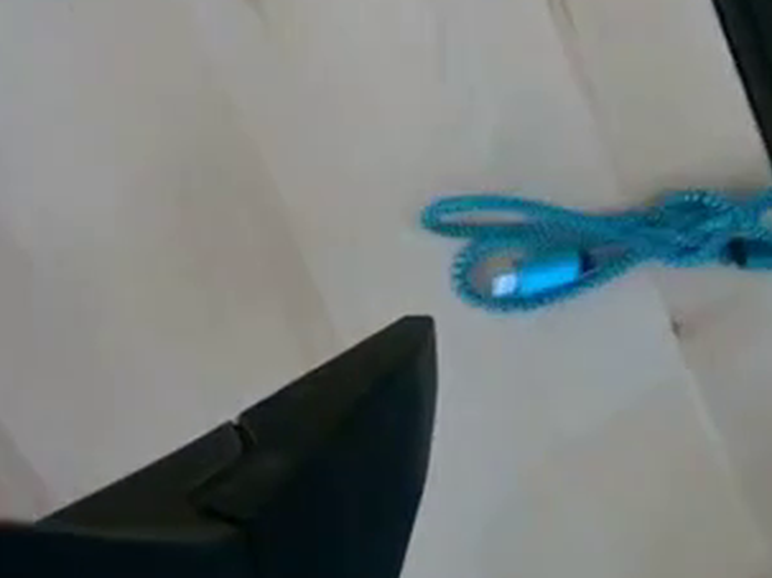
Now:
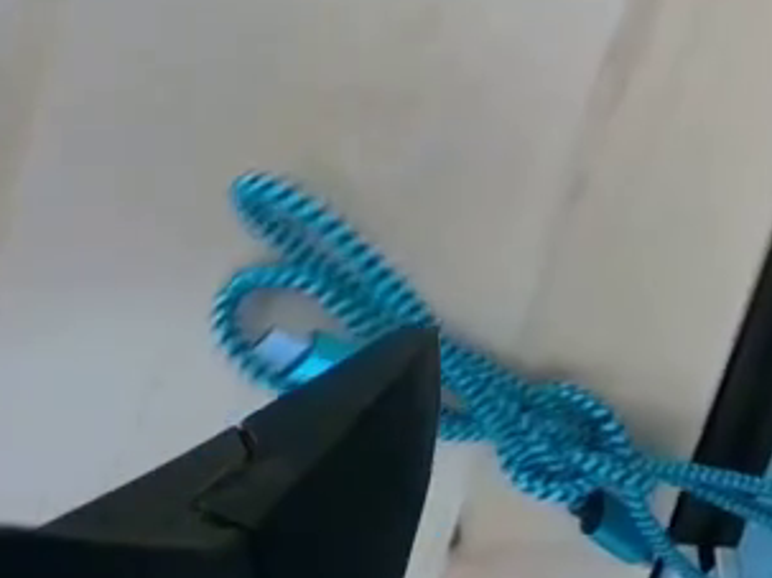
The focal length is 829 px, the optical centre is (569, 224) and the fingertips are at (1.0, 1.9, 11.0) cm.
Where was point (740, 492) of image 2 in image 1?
out of view
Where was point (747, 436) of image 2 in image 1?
out of view
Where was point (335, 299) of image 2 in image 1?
[512, 240]
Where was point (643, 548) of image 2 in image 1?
out of view
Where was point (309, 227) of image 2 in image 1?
[472, 213]
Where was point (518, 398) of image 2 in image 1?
[645, 223]
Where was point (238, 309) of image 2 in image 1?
[469, 281]
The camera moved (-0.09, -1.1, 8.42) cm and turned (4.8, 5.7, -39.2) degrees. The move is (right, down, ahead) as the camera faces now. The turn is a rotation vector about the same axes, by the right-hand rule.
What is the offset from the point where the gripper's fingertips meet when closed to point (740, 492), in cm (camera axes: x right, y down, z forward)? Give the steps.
Same point in image 1: out of view, so can't triangulate
Depth by eye ~ 19.4 cm
Right of the camera = (x - centre x) * depth / focal length = (740 - 569) * 19.4 / 829 = 4.0 cm
Down from the camera = (y - centre y) * depth / focal length = (492 - 224) * 19.4 / 829 = 6.3 cm
Offset = (right, down, depth) - fingertips = (4.0, 6.3, 19.4) - (1.0, 1.9, 11.0) = (3.0, 4.4, 8.4) cm
Between the fingers? no
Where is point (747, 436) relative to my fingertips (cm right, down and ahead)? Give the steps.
Same point in image 1: out of view, so can't triangulate
Depth by eye ~ 20.7 cm
Right of the camera = (x - centre x) * depth / focal length = (747 - 569) * 20.7 / 829 = 4.4 cm
Down from the camera = (y - centre y) * depth / focal length = (436 - 224) * 20.7 / 829 = 5.3 cm
Offset = (right, down, depth) - fingertips = (4.4, 5.3, 20.7) - (1.0, 1.9, 11.0) = (3.4, 3.4, 9.7) cm
Between the fingers? no
